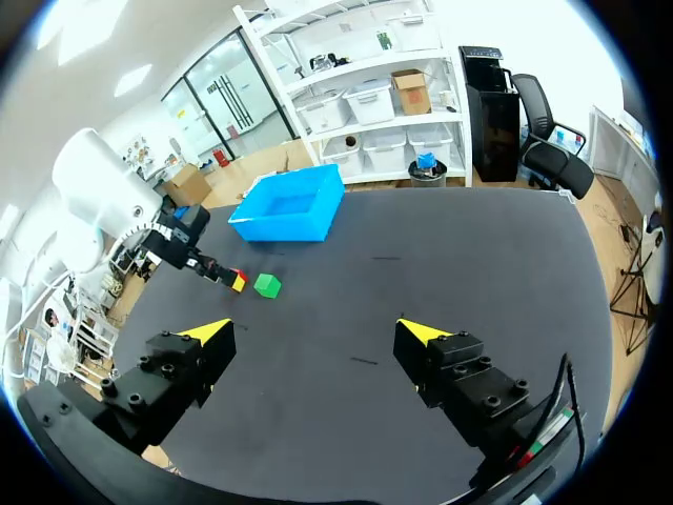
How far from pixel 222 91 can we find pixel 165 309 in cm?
404.1

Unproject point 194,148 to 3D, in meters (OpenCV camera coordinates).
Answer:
(-2.897, -2.162, 4.009)

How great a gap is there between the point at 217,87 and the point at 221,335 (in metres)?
4.383

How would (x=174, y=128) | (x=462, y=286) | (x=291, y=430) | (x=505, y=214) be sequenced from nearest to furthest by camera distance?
1. (x=291, y=430)
2. (x=462, y=286)
3. (x=505, y=214)
4. (x=174, y=128)

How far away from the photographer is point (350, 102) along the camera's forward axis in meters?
1.132

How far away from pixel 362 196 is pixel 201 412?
528 millimetres

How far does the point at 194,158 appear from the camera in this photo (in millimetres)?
4100

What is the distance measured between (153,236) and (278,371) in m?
0.268

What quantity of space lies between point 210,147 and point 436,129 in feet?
14.100

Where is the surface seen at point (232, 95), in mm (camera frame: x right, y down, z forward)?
(-1580, -2615, 2976)

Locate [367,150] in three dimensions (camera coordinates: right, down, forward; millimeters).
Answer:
(299, -652, 1416)

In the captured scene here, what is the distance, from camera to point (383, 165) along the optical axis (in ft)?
4.823

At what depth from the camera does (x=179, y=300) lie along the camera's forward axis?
0.469 meters

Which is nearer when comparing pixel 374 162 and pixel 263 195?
pixel 263 195

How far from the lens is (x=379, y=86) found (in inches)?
40.72

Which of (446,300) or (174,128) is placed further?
(174,128)

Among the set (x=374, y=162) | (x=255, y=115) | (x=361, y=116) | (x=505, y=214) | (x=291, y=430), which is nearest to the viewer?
(x=291, y=430)

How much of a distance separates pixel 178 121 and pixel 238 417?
530.9 cm

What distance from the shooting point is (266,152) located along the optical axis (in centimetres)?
335.7

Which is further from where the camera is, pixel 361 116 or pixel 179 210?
pixel 179 210

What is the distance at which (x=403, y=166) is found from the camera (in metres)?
1.417

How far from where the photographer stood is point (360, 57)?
3.838 ft

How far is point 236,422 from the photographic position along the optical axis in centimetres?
23.0
